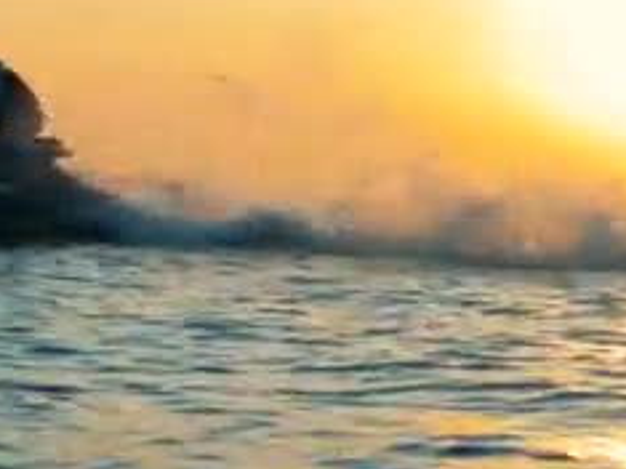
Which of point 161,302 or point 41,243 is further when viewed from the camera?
point 41,243

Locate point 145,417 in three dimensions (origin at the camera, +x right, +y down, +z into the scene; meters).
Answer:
(-1.06, 1.15, 10.90)

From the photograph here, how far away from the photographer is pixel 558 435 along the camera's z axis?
10863 millimetres

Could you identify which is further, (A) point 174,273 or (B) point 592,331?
(A) point 174,273

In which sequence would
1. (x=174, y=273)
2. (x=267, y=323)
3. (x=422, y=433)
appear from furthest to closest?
(x=174, y=273) → (x=267, y=323) → (x=422, y=433)

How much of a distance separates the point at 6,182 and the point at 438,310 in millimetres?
14314

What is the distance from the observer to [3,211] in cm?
3324

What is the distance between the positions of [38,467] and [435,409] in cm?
380

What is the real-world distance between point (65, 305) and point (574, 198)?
19.6m

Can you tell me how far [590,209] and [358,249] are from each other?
4.99m

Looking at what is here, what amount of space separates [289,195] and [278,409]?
27.6 meters

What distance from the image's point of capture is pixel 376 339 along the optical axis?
663 inches

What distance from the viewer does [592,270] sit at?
31.3m

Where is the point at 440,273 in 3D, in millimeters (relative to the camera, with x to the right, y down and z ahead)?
(2119, 640, 28859)

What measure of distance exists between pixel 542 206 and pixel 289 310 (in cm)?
1726

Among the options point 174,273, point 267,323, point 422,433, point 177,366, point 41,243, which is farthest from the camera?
point 41,243

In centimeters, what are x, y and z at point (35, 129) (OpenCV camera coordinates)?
(-538, -204, 3329)

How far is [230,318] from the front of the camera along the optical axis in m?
18.7

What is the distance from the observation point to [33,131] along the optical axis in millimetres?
33227

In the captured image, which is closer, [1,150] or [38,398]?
[38,398]

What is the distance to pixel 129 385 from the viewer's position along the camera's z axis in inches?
494

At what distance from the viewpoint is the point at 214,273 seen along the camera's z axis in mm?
26625

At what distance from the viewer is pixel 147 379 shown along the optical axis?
12.9 m
